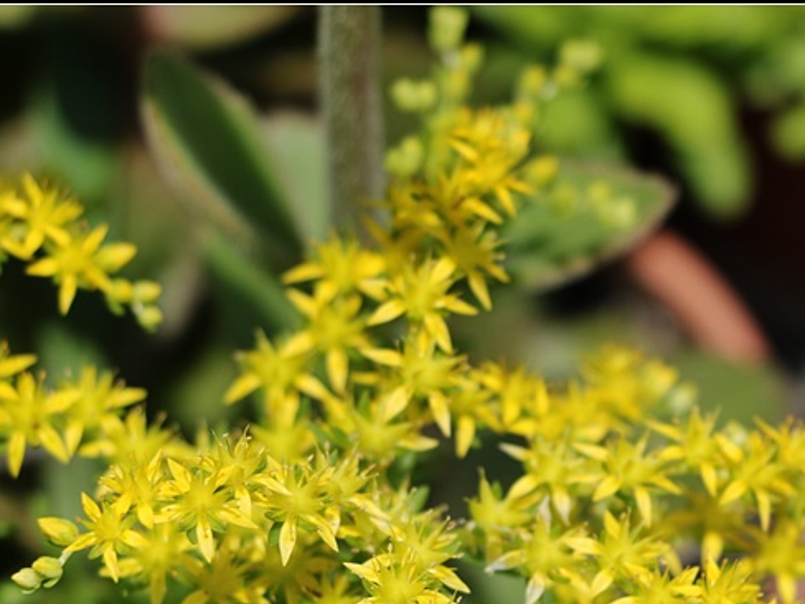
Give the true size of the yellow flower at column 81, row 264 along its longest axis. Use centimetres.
1.3 cm
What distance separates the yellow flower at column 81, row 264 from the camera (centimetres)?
25.1 cm
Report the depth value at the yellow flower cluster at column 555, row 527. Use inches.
9.4 in
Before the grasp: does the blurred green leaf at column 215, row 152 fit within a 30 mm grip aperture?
yes
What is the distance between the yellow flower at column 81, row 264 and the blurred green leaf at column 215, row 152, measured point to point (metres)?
0.042 m
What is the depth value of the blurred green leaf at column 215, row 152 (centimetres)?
28.7 cm
